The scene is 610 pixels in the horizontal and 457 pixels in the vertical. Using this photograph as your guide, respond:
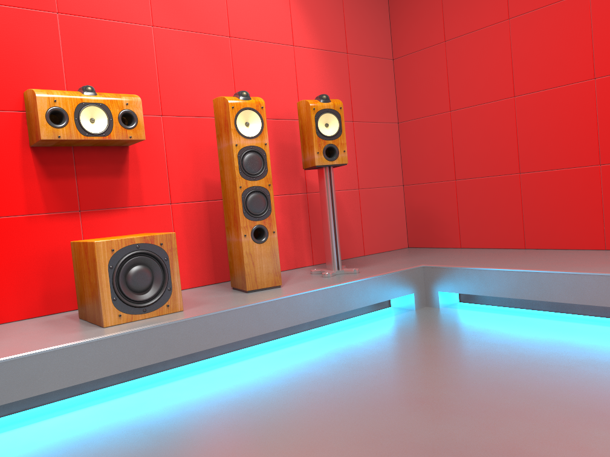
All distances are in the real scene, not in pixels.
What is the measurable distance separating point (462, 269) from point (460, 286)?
99 millimetres

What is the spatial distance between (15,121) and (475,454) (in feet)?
8.00

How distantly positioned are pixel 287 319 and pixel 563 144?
80.5 inches

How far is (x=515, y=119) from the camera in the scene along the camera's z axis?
11.5ft

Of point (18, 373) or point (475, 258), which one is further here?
point (475, 258)

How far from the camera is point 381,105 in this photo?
13.6 feet

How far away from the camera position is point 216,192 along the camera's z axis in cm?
324

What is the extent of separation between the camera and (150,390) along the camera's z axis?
2.14m

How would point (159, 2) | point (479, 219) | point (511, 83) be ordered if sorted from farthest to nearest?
point (479, 219), point (511, 83), point (159, 2)

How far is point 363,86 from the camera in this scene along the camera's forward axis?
159 inches

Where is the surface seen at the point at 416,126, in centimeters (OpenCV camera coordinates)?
(86, -79, 414)

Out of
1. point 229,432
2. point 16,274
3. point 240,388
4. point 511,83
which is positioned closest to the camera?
point 229,432

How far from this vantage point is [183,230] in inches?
122

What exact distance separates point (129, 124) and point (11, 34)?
672mm

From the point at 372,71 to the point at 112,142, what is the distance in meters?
2.17

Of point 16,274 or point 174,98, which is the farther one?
point 174,98

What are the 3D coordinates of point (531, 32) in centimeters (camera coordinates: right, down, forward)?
(142, -123, 337)

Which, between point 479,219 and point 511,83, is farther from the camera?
point 479,219

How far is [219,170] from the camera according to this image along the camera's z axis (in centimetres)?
326

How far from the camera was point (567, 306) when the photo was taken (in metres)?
2.75

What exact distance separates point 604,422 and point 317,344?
4.39 feet

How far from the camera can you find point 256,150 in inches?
110

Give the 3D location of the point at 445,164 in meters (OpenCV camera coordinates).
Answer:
(1.04, -0.48, 3.96)
